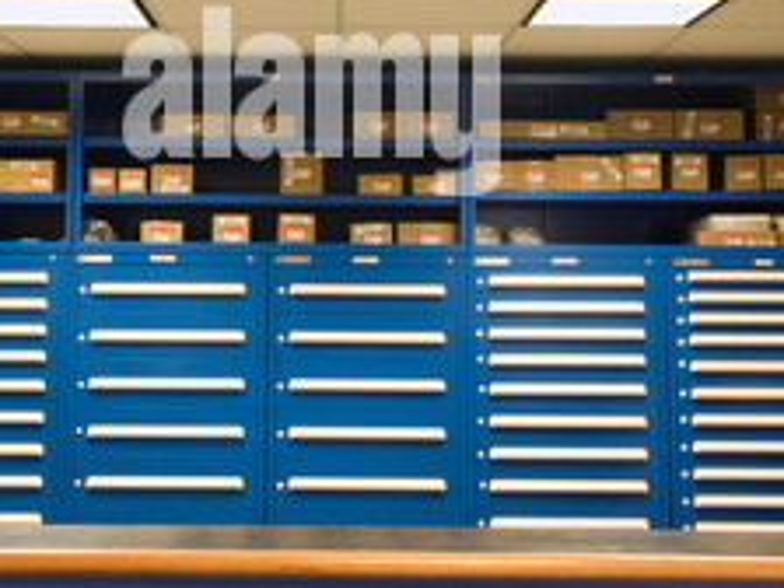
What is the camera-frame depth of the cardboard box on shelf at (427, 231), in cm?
465.2
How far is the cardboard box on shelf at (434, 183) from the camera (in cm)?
470.3
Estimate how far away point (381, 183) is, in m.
4.734
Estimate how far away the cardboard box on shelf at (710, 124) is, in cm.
477.3
